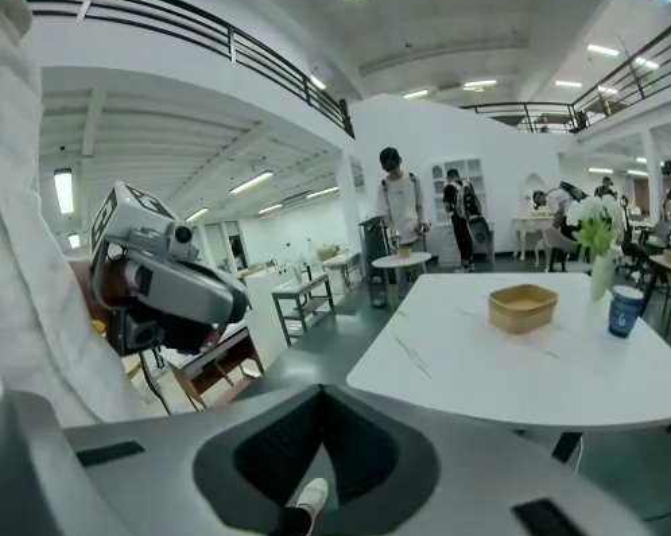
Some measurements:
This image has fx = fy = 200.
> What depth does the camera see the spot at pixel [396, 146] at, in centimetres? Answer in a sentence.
The spot at pixel [396, 146] has a depth from the camera of 358.8 cm.
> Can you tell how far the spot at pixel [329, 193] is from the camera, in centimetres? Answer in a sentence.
From where the picture was taken, the spot at pixel [329, 193] is about 478.5 cm away.
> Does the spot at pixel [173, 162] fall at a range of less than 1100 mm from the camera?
No.
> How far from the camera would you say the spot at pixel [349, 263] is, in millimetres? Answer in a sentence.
From the viewpoint of this photo, the spot at pixel [349, 263] is 3368 mm away.
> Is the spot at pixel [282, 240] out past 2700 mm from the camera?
Yes.
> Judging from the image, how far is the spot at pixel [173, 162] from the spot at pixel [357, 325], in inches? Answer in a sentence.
The distance separating the spot at pixel [173, 162] and the spot at pixel [357, 325] is roughly 137.7 in.
